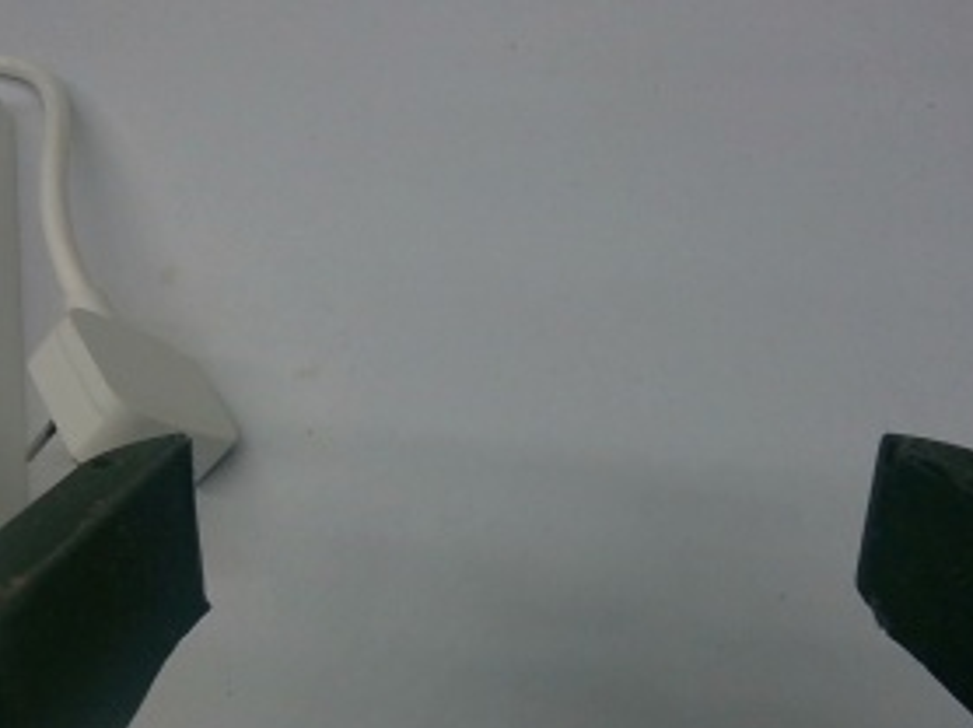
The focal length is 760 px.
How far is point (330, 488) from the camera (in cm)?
17.0
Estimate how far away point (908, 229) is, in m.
0.191
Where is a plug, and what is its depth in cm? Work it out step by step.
Location: (127, 393)
Edges: (33, 361), (228, 450)
Size in pixels = √((228 − 33)² + (450 − 361)²) = 214 px
Physical size ≈ 4.3 cm
Distance from the camera = focal length × physical size ÷ size in pixels = 760 × 4.3 ÷ 214 = 15.3 cm
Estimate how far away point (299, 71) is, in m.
0.259
